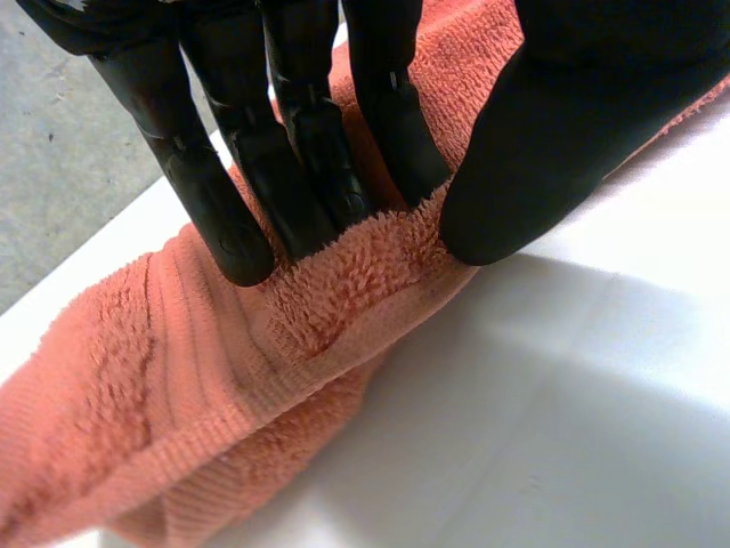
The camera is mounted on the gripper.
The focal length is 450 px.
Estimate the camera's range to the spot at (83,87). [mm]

476

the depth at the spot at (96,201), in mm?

505

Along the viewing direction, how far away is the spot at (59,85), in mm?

464

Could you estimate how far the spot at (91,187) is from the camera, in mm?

500

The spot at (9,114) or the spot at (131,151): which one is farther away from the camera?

spot at (131,151)

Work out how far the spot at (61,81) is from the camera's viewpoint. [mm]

464

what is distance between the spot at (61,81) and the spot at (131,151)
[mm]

91

